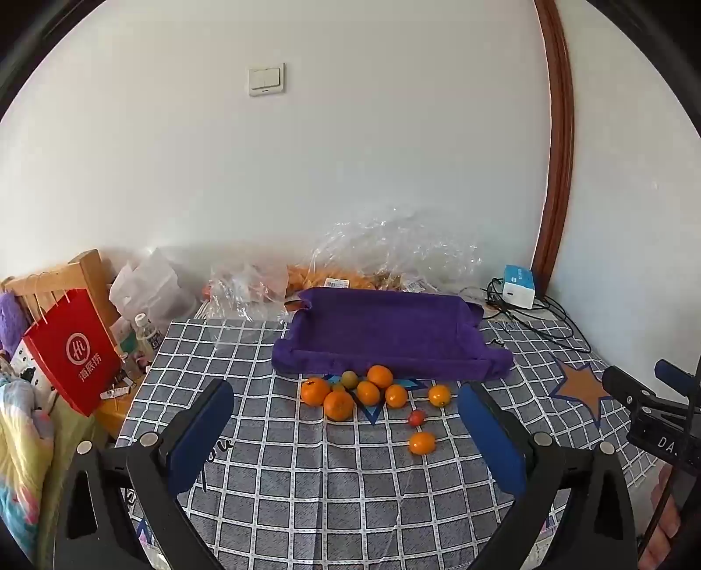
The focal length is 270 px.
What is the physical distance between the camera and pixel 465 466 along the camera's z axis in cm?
27.0

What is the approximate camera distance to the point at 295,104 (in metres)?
0.48

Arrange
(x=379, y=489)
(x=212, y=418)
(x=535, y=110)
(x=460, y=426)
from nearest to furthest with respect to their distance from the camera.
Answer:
(x=212, y=418)
(x=379, y=489)
(x=460, y=426)
(x=535, y=110)

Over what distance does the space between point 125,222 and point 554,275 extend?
4.365ft

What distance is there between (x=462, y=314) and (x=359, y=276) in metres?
0.25

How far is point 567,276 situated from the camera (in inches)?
23.14

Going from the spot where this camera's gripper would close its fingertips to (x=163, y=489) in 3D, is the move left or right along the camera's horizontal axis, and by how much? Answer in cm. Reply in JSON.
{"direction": "left", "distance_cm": 4.6}

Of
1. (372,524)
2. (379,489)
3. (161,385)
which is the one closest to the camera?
(372,524)

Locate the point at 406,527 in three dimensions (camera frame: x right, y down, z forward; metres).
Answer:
(0.065, 0.241, 0.212)

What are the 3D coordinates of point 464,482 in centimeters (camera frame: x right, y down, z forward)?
(14.3, 21.6, 25.2)

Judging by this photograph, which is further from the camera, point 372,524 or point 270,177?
point 270,177

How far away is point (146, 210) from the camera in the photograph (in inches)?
22.90

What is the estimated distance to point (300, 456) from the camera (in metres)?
0.29

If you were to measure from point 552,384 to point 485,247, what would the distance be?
0.44 metres

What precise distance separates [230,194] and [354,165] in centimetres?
31.2

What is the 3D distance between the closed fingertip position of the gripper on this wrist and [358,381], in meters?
0.27

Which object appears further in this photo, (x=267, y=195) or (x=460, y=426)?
(x=267, y=195)

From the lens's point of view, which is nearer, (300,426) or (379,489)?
(379,489)

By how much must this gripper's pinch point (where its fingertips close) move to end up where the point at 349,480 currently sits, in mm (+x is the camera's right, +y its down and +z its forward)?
(4, 167, 131)

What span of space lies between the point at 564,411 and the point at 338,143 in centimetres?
70.5

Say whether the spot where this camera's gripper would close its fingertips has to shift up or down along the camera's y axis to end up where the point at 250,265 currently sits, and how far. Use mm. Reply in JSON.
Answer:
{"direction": "up", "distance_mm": 123}

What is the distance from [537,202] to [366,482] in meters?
0.82

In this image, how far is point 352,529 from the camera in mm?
215

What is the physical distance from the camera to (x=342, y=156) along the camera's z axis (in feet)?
1.84

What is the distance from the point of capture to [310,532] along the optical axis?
0.21m

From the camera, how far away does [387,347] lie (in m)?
0.47

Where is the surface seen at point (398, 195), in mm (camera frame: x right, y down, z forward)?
(126, -265, 612)
